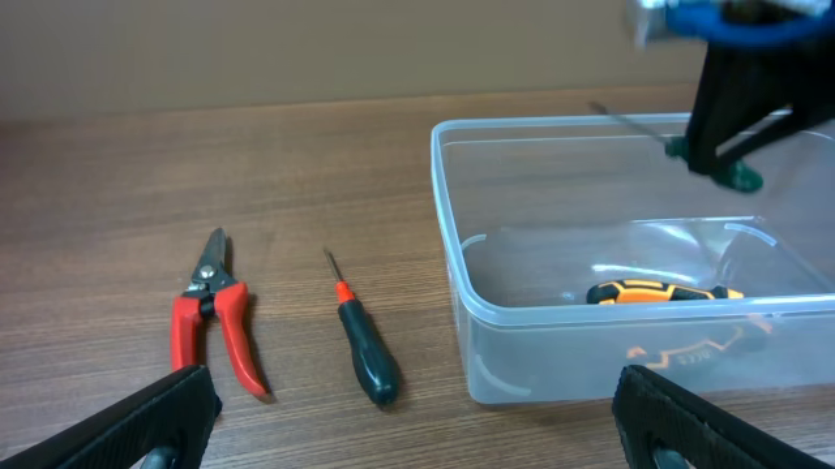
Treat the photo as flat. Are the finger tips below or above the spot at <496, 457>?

In the photo, the finger tips are above the spot at <496, 457>.

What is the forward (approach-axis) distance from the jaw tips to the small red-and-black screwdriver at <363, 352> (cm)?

The small red-and-black screwdriver at <363, 352>: 12.8 cm.

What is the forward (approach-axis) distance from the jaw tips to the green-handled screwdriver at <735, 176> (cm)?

The green-handled screwdriver at <735, 176>: 18.5 cm.

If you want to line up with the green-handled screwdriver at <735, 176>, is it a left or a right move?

Hmm, right.

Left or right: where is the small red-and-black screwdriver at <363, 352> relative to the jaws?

left

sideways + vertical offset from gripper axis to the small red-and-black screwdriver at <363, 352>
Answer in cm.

Move the gripper 3.3 cm left and 10.4 cm down.

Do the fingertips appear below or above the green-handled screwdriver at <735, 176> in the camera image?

In the camera image, the fingertips are below the green-handled screwdriver at <735, 176>.

